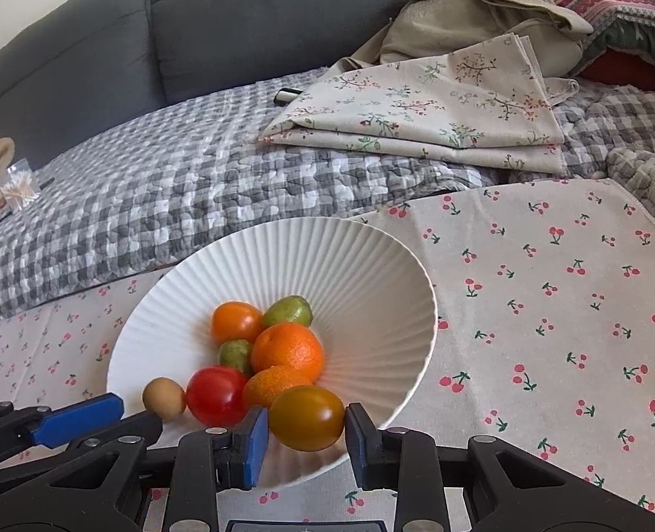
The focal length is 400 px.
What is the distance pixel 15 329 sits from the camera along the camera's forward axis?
15.15 inches

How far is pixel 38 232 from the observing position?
422 mm

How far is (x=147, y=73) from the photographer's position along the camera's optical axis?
78.3 cm

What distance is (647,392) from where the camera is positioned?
171 millimetres

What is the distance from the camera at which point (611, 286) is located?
231 millimetres

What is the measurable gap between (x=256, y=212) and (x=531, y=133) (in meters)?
0.28

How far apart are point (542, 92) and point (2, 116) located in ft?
4.02

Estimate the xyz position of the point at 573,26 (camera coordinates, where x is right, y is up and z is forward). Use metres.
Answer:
(0.289, 0.294, 0.342)

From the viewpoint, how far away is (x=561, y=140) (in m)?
0.32

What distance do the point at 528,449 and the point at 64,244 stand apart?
1.613 ft

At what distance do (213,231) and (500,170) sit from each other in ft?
0.93

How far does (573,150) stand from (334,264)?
27.2cm

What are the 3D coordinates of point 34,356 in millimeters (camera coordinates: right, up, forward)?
(-314, -86, 336)

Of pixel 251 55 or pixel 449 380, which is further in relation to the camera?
pixel 251 55

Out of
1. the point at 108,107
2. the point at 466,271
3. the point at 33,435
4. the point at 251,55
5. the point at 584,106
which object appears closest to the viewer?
the point at 33,435

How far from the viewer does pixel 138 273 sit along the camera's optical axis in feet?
1.26

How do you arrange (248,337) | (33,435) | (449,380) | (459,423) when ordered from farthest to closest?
1. (248,337)
2. (449,380)
3. (459,423)
4. (33,435)

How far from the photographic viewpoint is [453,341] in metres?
0.24

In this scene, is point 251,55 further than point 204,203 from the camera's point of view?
Yes

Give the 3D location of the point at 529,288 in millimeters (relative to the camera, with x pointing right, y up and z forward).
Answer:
(144, -12, 258)

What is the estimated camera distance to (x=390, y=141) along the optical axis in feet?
1.22

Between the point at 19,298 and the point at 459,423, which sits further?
the point at 19,298

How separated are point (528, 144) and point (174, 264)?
0.37 meters
